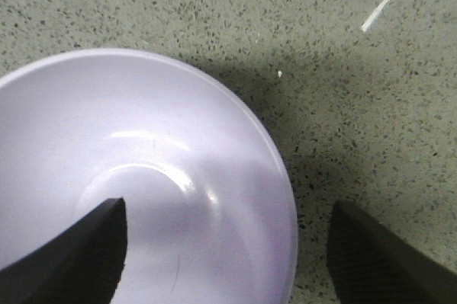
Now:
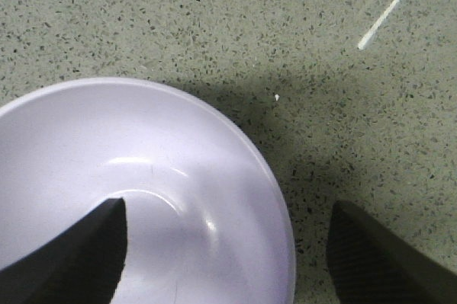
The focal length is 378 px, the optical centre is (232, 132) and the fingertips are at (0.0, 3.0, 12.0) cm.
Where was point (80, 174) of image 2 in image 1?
[81, 148]
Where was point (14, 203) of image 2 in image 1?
[14, 177]
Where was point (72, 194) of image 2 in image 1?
[73, 168]
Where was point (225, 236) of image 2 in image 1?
[227, 211]
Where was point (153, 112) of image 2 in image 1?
[156, 85]
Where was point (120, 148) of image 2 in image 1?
[123, 122]
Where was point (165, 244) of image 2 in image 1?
[167, 219]
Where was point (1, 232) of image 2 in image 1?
[1, 207]
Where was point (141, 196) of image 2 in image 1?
[143, 171]
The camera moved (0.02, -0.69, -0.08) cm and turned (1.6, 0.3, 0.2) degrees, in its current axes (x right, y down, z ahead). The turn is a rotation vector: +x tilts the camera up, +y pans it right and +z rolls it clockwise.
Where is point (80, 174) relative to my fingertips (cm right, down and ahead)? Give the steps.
In image 1: (81, 148)
Lens distortion: small
Without the rotation = (81, 148) rotated by (-1.6, -0.3, -0.2) degrees = (79, 159)
Shift in y = 159 - 174 = -15 px
Pixels from centre = 159 - 132 = 27 px
Depth = (focal length · move down - pixels from centre · move ahead) / shift = (378 · (-0.69) - 27 · (-0.08)) / (-15) = (-260.82 - (-2.16)) / (-15) = -258.66 / (-15) = 17.2 cm
Right of the camera = (x - centre x) · depth / focal length = (80 - 232) · 17.2 / 378 = -6.9 cm
Down from the camera = (y - centre y) · depth / focal length = (174 - 132) · 17.2 / 378 = 1.9 cm
Offset = (right, down, depth) - fingertips = (-6.9, 1.9, 17.2) - (0.0, 3.0, 12.0) = (-6.9, -1.1, 5.2) cm
Would closing now pinch that exact spot? no
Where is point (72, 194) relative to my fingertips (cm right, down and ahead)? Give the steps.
In image 1: (73, 168)
Lens distortion: small
Without the rotation = (73, 168) rotated by (-1.6, -0.3, -0.2) degrees = (70, 179)
Shift in y = 179 - 194 = -15 px
Pixels from centre = 179 - 132 = 47 px
Depth = (focal length · move down - pixels from centre · move ahead) / shift = (378 · (-0.69) - 47 · (-0.08)) / (-15) = (-260.82 - (-3.76)) / (-15) = -257.06 / (-15) = 17.1 cm
Right of the camera = (x - centre x) · depth / focal length = (72 - 232) · 17.1 / 378 = -7.2 cm
Down from the camera = (y - centre y) · depth / focal length = (194 - 132) · 17.1 / 378 = 2.8 cm
Offset = (right, down, depth) - fingertips = (-7.2, 2.8, 17.1) - (0.0, 3.0, 12.0) = (-7.2, -0.2, 5.1) cm
Would closing now pinch that exact spot? no
